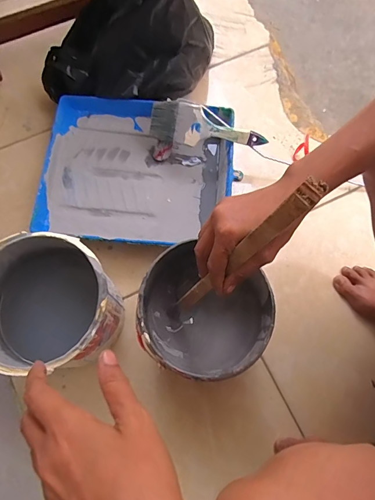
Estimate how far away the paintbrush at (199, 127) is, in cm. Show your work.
Opposite edges: (149, 127), (268, 141)
True size parallel to the image plane ~ 21.6 cm
Size in the image = sqrt((268 - 149)**2 + (141 - 127)**2) = 120 px
Focal length ~ 350 px
Depth = focal length * true size / size in the image = 350 * 21.6 / 120 = 63.0 cm
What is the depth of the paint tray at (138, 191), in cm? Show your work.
Opposite edges: (42, 172), (233, 172)
True size parallel to the image plane ~ 36.6 cm
Size in the image = 233 - 42 = 191 px
Depth = focal length * true size / size in the image = 350 * 36.6 / 191 = 67.1 cm
